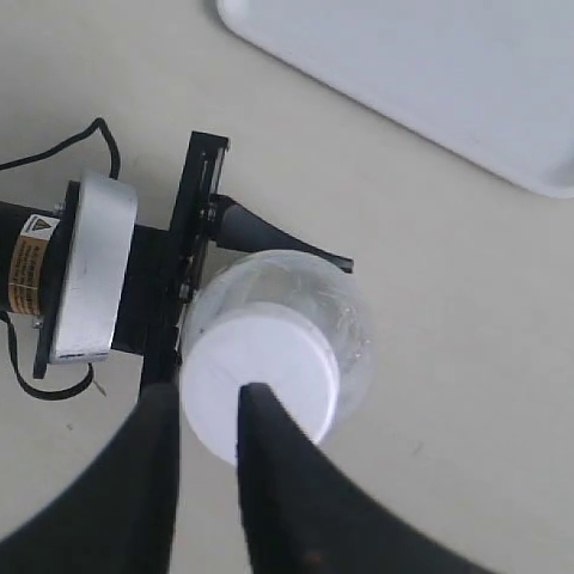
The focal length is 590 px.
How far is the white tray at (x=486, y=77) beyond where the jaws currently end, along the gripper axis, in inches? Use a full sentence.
To be level with the white tray at (x=486, y=77), the gripper must still advance 10.8 in.
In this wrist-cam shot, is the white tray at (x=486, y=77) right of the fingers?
Yes
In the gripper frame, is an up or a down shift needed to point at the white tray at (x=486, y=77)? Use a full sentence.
In gripper coordinates, the vertical direction toward the white tray at (x=486, y=77) is up.
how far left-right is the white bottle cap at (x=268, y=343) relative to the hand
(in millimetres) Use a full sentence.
The TCP must translate sideways to align with the white bottle cap at (x=268, y=343), by 16 mm right.
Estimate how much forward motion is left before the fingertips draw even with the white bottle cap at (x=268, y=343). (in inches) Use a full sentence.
Along the tool axis, the white bottle cap at (x=268, y=343) sits beyond the tool tip by 1.4 in.
